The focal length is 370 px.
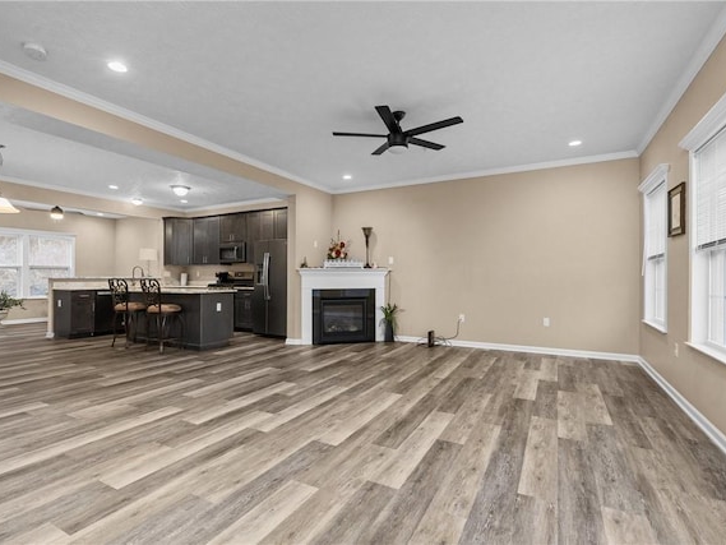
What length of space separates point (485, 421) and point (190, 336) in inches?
173

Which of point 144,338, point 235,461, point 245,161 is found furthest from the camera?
point 144,338

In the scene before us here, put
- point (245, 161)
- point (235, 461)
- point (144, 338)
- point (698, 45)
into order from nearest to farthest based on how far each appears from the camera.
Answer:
point (235, 461)
point (698, 45)
point (245, 161)
point (144, 338)

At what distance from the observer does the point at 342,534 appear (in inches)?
61.0

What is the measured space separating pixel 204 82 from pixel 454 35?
6.59 ft

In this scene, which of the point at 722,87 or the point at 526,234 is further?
the point at 526,234

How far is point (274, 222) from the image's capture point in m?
7.20

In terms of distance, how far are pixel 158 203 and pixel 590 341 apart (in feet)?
27.4

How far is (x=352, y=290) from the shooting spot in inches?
242

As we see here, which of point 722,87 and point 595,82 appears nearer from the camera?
point 722,87

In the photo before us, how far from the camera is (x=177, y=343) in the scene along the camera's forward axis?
218 inches

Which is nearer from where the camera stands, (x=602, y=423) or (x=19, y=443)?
(x=19, y=443)

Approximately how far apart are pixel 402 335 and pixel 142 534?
494 cm

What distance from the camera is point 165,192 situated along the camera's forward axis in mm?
6906

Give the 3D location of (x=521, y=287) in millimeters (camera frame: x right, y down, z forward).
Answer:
(2259, 219, 5391)

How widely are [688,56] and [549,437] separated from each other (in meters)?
2.92

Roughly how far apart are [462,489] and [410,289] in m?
4.34

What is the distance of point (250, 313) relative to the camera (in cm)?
710

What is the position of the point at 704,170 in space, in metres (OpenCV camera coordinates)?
(2.59, -0.77, 2.90)

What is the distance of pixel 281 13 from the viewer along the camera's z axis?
89.0 inches

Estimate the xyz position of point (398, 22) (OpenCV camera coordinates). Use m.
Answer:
(0.22, -1.59, 2.37)

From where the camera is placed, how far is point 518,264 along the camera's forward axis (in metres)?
5.41

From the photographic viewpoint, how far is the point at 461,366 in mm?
4479
